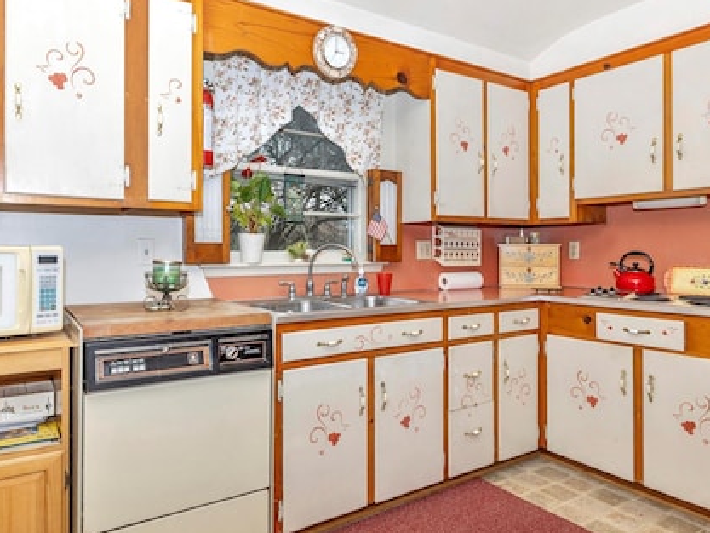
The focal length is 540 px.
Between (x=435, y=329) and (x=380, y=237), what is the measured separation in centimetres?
73

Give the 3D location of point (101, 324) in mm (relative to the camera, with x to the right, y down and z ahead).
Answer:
(-833, 190, 1753)

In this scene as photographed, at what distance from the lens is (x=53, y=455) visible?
5.67 feet

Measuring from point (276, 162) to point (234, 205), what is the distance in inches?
14.7

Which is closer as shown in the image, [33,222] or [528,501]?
[33,222]

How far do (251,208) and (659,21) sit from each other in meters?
2.33

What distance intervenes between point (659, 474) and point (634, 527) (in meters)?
0.31

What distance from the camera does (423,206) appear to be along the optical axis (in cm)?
310

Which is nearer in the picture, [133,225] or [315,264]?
[133,225]

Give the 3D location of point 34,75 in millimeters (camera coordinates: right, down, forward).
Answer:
(-1113, -662, 1857)

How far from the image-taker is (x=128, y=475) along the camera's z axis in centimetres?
181

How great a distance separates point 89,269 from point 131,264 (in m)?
0.17

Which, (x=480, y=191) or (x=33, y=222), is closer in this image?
(x=33, y=222)

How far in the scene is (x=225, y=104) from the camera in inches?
102

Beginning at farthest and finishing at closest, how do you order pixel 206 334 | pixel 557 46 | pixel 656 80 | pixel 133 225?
1. pixel 557 46
2. pixel 656 80
3. pixel 133 225
4. pixel 206 334

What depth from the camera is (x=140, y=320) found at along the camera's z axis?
6.00ft

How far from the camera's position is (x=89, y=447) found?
1743 mm

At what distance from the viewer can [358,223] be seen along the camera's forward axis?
126 inches

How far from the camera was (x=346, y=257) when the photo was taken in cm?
311

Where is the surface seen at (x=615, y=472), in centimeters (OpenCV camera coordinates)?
(130, 103, 271)

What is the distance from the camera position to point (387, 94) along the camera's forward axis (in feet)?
9.75

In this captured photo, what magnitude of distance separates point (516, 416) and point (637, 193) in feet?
4.48

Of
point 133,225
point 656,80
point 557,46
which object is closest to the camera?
point 133,225
